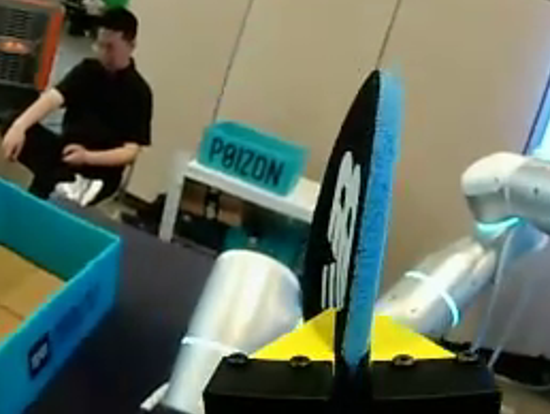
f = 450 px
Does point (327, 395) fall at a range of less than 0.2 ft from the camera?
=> No.
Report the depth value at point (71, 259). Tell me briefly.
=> It's roughly 2.5 ft from the lens.
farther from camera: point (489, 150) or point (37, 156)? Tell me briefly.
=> I'd go with point (489, 150).
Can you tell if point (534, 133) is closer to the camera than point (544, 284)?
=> Yes.
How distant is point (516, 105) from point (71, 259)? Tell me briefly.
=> 6.2 ft
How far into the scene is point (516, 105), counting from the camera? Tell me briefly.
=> Point (516, 105) sits about 6.0 ft away.
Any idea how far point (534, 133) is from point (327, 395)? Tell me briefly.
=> About 6.9 ft, straight-line.
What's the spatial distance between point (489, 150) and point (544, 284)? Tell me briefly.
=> Roughly 2.8 ft.
